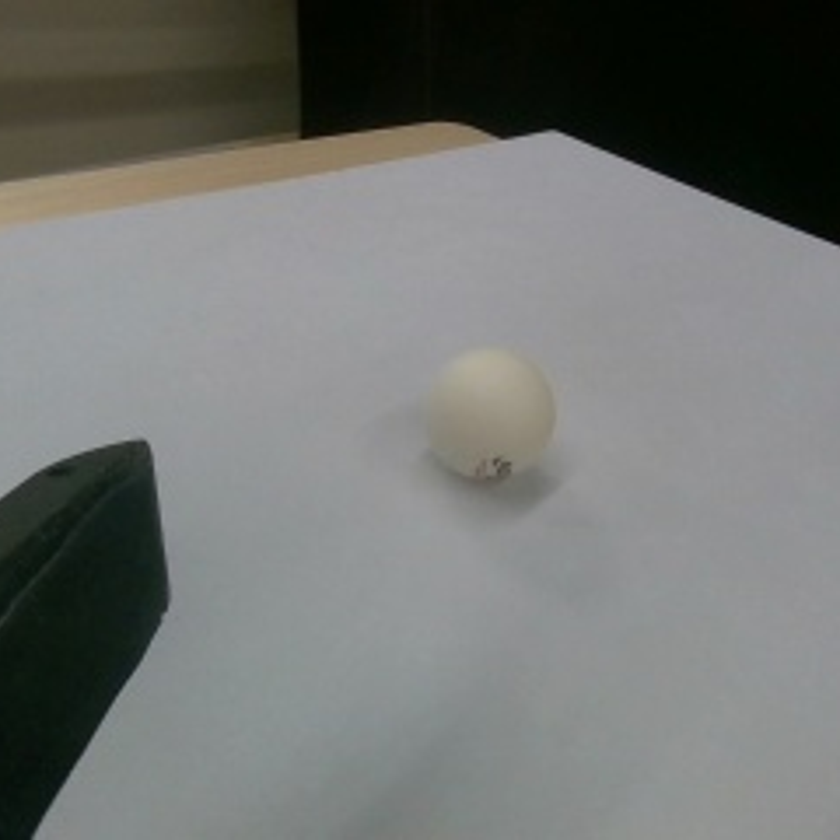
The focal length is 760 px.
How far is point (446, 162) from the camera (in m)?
0.473
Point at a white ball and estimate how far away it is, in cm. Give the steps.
Location: (491, 411)
Edge pixels: (428, 414), (554, 414)
Size in the image = 554 - 428 = 126 px
True size ≈ 3.7 cm
Depth = focal length · true size / size in the image = 760 · 3.7 / 126 = 22.3 cm
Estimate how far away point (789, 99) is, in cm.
77.6
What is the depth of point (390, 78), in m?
1.220
